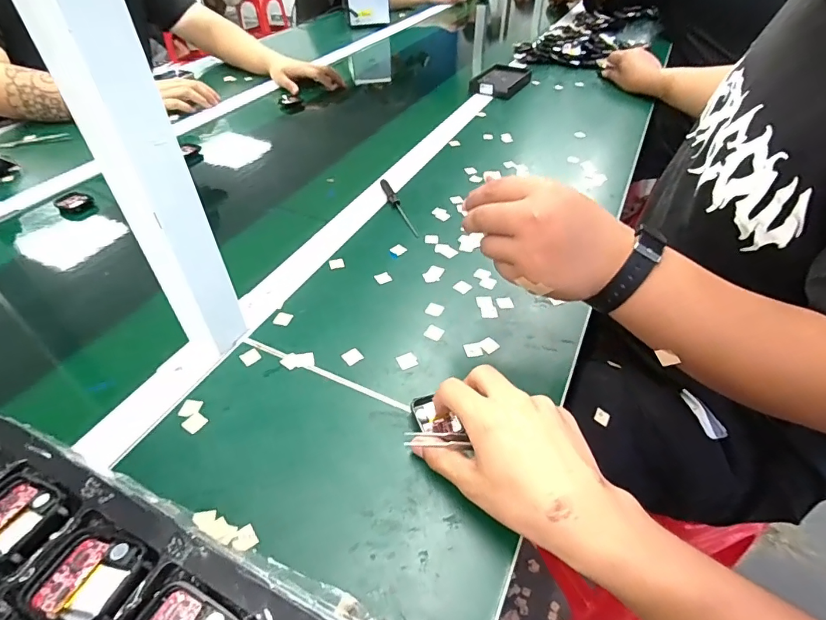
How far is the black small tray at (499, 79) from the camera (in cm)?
97.3
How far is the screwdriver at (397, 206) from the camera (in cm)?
61.2
